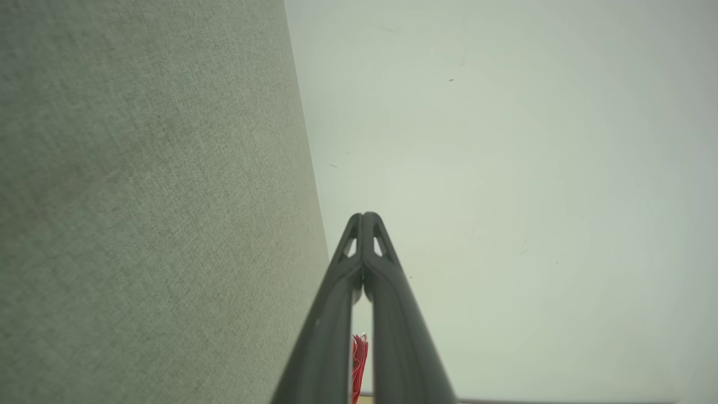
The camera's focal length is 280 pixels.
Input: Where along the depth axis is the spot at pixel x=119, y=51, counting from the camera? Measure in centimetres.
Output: 12.7cm
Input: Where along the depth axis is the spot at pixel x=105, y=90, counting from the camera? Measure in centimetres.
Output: 12.2cm
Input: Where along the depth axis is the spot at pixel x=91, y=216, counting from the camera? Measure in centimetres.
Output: 11.9cm
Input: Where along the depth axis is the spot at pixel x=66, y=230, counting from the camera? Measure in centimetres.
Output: 10.9cm
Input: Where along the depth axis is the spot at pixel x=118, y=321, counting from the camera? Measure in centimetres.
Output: 13.2cm
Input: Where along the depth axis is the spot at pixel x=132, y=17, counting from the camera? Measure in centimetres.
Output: 13.2cm
